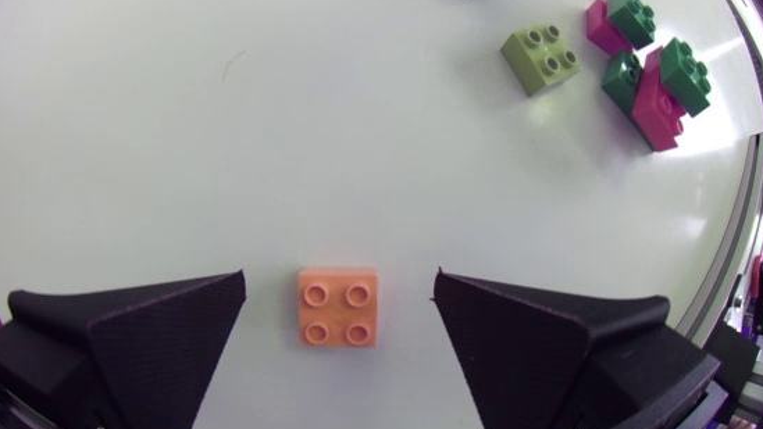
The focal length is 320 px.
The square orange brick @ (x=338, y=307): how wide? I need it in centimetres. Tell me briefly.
The true width of the square orange brick @ (x=338, y=307) is 3.1 cm.
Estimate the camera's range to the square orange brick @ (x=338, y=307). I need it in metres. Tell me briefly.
From the lens, the square orange brick @ (x=338, y=307) is about 0.118 m away.
